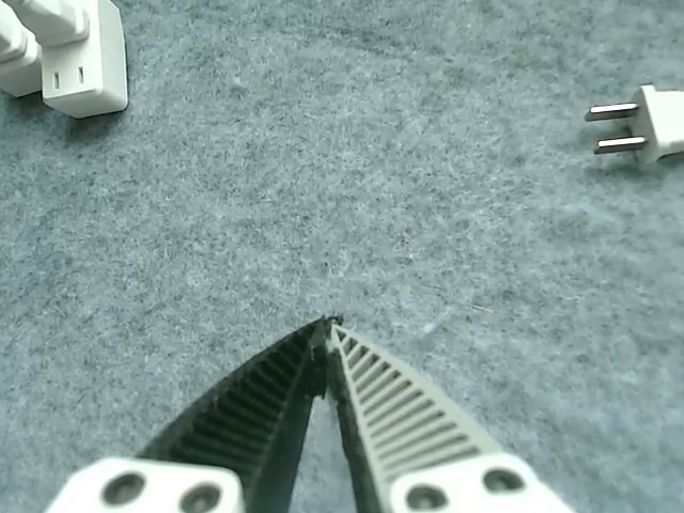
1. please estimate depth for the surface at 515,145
17.1 centimetres
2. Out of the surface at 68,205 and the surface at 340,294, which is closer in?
the surface at 340,294
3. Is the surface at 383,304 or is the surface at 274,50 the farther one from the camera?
the surface at 274,50
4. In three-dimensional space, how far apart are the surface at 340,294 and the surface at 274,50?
10.9 centimetres
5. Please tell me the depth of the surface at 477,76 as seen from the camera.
18.0 centimetres
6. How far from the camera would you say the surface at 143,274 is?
19.3 centimetres
